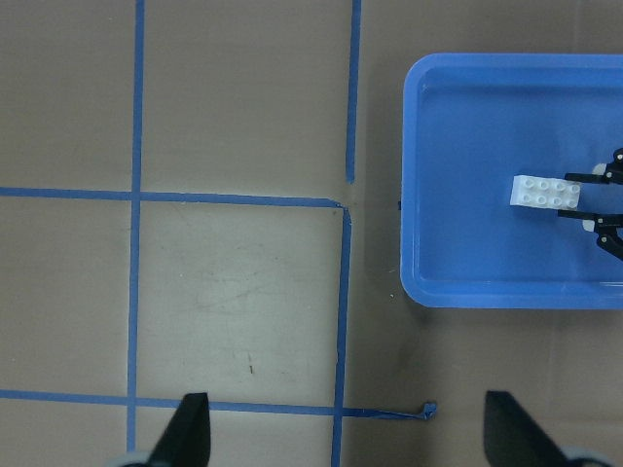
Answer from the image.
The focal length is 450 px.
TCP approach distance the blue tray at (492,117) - 35.9 centimeters
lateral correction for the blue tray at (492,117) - right
